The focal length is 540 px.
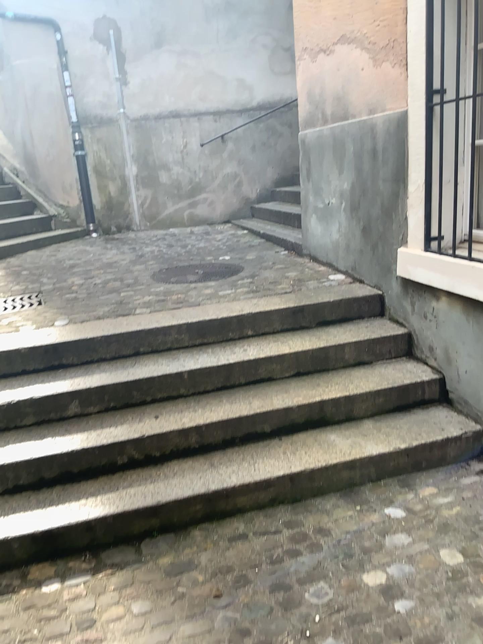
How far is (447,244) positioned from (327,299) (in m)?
0.75

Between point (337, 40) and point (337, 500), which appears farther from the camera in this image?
point (337, 40)

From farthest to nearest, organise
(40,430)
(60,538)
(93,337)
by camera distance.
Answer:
(93,337) → (40,430) → (60,538)

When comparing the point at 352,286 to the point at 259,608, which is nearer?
the point at 259,608

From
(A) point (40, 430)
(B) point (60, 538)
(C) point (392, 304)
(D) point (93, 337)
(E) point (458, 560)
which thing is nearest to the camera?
(E) point (458, 560)

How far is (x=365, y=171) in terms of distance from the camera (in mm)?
3289

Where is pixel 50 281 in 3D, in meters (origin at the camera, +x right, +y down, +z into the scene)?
(-1.45, -0.25, 4.12)

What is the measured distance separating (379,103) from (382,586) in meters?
2.43

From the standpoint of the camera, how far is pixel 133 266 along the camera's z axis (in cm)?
435

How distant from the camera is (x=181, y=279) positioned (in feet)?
12.3

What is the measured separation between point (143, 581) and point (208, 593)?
25 cm

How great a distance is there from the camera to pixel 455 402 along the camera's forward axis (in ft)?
8.97

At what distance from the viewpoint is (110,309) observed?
3152 millimetres

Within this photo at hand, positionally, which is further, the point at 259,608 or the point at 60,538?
the point at 60,538

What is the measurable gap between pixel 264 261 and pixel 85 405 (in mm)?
1901

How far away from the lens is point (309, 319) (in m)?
3.13

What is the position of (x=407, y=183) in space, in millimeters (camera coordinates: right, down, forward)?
(873, -686, 2812)

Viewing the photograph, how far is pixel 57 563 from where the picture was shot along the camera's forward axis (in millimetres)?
2055

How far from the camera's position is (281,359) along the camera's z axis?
2.86 meters

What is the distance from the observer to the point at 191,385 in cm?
275

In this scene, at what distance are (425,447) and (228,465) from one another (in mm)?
913

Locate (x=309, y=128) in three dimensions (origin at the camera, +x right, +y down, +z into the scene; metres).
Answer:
(0.51, -1.38, 3.97)

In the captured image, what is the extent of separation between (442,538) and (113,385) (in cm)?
163
